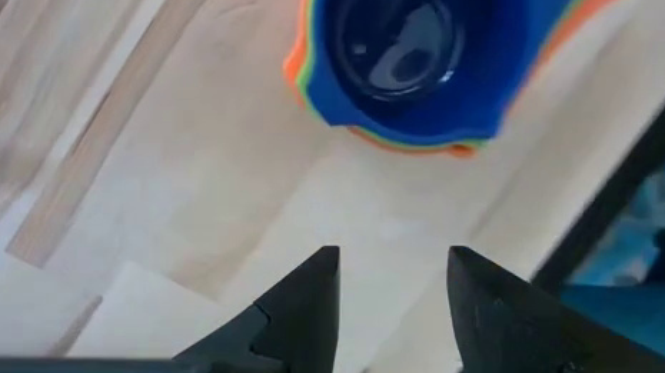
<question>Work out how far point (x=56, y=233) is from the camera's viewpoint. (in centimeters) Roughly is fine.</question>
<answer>20 cm</answer>
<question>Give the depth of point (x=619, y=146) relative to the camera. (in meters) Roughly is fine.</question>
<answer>0.24 m</answer>
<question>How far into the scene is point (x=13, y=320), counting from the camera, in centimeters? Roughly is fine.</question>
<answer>21 cm</answer>
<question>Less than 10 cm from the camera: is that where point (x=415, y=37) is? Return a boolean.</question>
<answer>false</answer>
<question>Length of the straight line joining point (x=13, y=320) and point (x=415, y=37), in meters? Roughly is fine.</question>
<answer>0.21 m</answer>
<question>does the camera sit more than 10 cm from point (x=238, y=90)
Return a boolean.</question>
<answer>true</answer>
